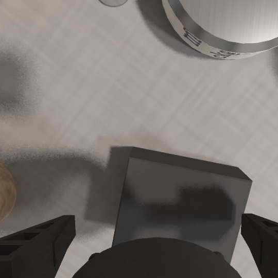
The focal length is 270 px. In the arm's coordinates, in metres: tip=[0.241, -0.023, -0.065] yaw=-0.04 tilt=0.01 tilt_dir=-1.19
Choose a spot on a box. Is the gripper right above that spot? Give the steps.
Box: at (181, 200)
Spot straight below the gripper: (158, 215)
Gap right in the image ≈ 0.013 m
Gap up in the image ≈ 0.009 m
Image right, in the arm's axes = (cos(yaw), sin(yaw)) = (cos(-0.04), sin(-0.04)) = (0.999, -0.040)
Image up, in the arm's axes = (-sin(yaw), cos(yaw)) = (0.040, 0.999)
Move = gap right × image right + gap up × image up = 0.013 × (0.999, -0.040) + 0.009 × (0.040, 0.999) = (0.013, 0.008) m
Goal = tip + move = (0.241, -0.023) + (0.013, 0.008) = (0.254, -0.015) m
Distance to move = √(0.013² + 0.008²) = 0.015 m
Lined up (within 0.02 m)? 0.015 < 0.02, so yes
